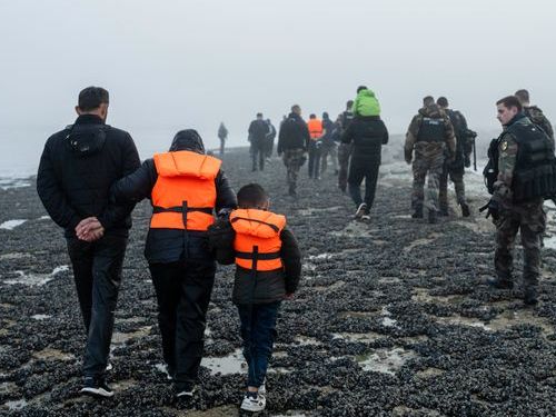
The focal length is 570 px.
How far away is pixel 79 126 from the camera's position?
5.40 metres

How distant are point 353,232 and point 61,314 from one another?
761 centimetres

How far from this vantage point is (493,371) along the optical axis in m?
5.76

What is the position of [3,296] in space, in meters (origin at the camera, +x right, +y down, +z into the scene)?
(-4.37, 1.40, 9.19)

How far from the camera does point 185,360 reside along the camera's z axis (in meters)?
5.26

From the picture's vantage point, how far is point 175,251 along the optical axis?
16.8 feet

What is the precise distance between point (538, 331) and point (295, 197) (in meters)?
13.5

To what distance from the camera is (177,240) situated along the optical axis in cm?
514

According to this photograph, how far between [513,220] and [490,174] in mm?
789

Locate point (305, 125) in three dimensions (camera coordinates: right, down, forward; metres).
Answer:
(0.92, -2.80, 19.08)

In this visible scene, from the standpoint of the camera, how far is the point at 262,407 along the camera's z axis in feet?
16.7

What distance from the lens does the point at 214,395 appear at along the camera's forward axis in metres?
5.33

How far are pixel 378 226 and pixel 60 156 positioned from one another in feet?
33.4

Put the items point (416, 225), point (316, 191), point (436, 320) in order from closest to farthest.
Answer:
1. point (436, 320)
2. point (416, 225)
3. point (316, 191)

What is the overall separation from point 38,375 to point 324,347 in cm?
313

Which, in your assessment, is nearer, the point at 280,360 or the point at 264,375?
the point at 264,375

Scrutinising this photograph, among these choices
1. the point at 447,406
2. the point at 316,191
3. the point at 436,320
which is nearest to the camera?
the point at 447,406

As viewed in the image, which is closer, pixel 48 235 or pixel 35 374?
pixel 35 374

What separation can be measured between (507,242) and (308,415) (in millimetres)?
4884

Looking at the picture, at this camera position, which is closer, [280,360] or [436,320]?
[280,360]

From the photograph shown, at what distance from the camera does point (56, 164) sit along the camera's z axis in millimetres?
5451

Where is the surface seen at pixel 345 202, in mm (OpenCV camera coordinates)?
(2218, -183, 18665)

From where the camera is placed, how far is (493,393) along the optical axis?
5313 mm
